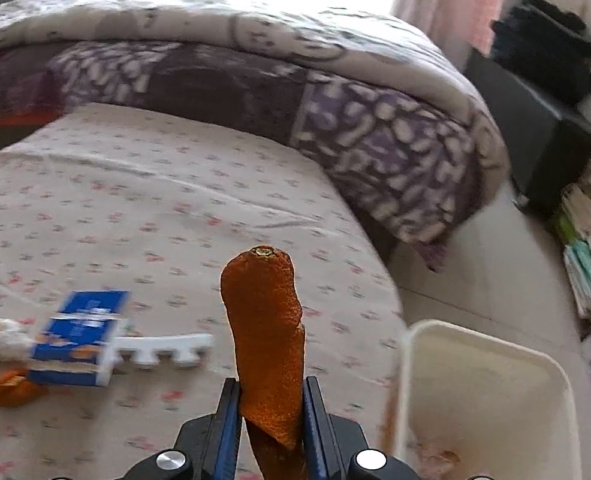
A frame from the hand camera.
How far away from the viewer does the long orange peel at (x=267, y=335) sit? About 109 mm.
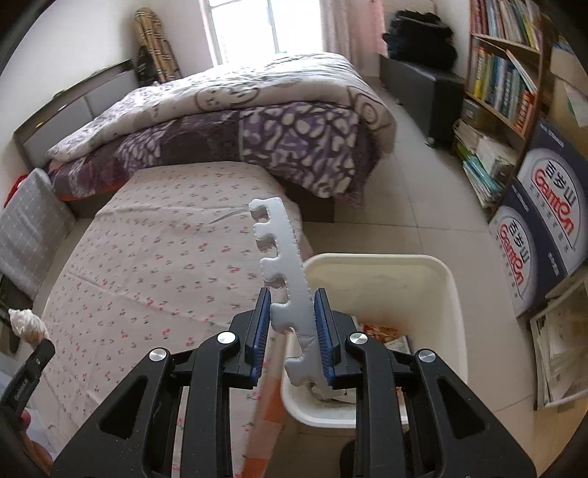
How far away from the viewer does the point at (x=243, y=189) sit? About 434 mm.
